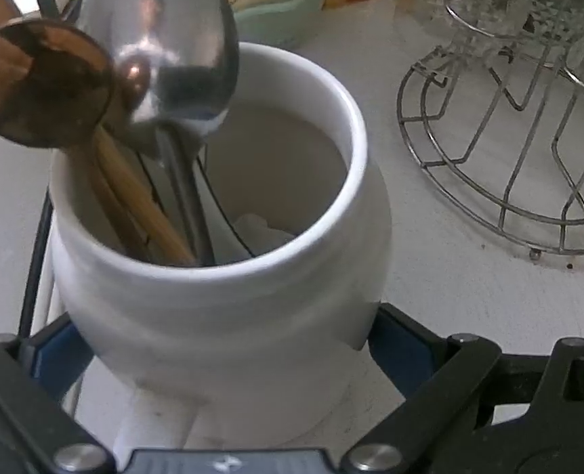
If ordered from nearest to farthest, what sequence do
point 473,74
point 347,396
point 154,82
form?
point 154,82 < point 347,396 < point 473,74

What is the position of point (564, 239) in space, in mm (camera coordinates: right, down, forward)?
(142, 4, 234)

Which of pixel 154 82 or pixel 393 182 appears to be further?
pixel 393 182

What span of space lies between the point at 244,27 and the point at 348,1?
146mm

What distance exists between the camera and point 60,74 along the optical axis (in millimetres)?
69

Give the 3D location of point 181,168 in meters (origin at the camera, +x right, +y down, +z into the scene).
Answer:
(-0.020, -0.012, 0.089)

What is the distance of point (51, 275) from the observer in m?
0.22

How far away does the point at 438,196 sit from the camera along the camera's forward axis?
0.25m

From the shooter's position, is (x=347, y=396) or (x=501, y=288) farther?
(x=501, y=288)

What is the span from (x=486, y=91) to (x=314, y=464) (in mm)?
291

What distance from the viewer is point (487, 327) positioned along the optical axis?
0.699 ft

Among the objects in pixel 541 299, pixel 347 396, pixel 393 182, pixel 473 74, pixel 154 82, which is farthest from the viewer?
pixel 473 74

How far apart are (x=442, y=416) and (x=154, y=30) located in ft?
0.25

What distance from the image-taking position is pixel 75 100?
0.07 m

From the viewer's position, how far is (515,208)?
23.8 centimetres

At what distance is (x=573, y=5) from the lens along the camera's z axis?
0.23 m

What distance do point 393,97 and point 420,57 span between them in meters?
0.05

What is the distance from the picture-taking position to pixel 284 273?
0.265ft

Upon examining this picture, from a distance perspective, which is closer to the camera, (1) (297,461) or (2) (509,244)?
(1) (297,461)

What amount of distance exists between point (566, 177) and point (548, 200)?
0.071ft

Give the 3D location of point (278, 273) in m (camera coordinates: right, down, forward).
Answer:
(-0.002, 0.006, 0.080)

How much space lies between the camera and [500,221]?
24.0 centimetres

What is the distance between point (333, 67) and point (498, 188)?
0.13 metres
